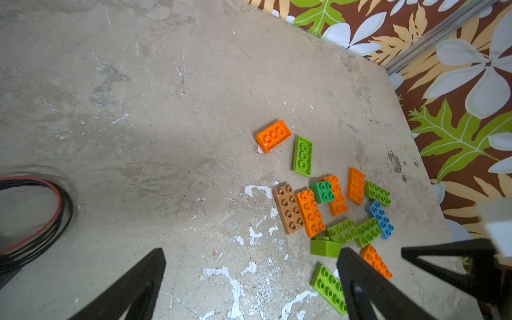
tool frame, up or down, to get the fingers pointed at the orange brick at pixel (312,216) down
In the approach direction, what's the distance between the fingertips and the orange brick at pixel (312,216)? 5.8 in
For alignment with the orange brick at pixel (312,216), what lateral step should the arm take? right: 3.6 in
